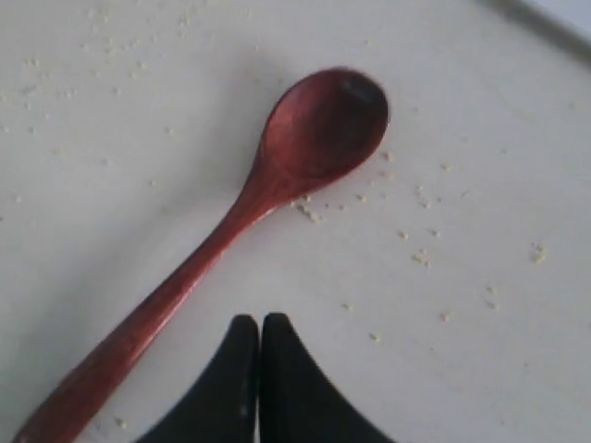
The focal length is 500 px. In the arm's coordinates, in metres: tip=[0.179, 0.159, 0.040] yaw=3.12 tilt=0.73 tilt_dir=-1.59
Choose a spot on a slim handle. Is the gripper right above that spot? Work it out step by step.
Slim handle: at (77, 400)
Spot straight below the gripper: (259, 367)
Offset right in the picture ≈ -0.056 m
Offset up in the picture ≈ -0.011 m
Picture right, in the arm's axes = (cos(yaw), sin(yaw)) = (cos(3.12), sin(3.12)) = (-1.000, 0.022)
Picture up, in the arm's axes = (-sin(yaw), cos(yaw)) = (-0.022, -1.000)
Move = offset right × picture right + offset up × picture up = -0.056 × (-1.000, 0.022) + (-0.011) × (-0.022, -1.000) = (0.056, 0.010) m
Target = tip + move = (0.179, 0.159) + (0.056, 0.010) = (0.235, 0.169) m
Distance to move = √(0.056² + 0.010²) = 0.057 m
Lined up (within 0.02 m)? 0.057 ≥ 0.02, so no
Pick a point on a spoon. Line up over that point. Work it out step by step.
Spoon: at (326, 125)
Spot straight below the gripper: (259, 367)
Offset right in the picture ≈ 0.024 m
Offset up in the picture ≈ 0.090 m
Picture right, in the arm's axes = (cos(yaw), sin(yaw)) = (cos(3.12), sin(3.12)) = (-1.000, 0.022)
Picture up, in the arm's axes = (-sin(yaw), cos(yaw)) = (-0.022, -1.000)
Move = offset right × picture right + offset up × picture up = 0.024 × (-1.000, 0.022) + 0.090 × (-0.022, -1.000) = (-0.026, -0.089) m
Target = tip + move = (0.179, 0.159) + (-0.026, -0.089) = (0.153, 0.070) m
Distance to move = √((-0.026)² + (-0.089)²) = 0.093 m
Lined up to begin with (within 0.02 m)? 0.093 ≥ 0.02, so no
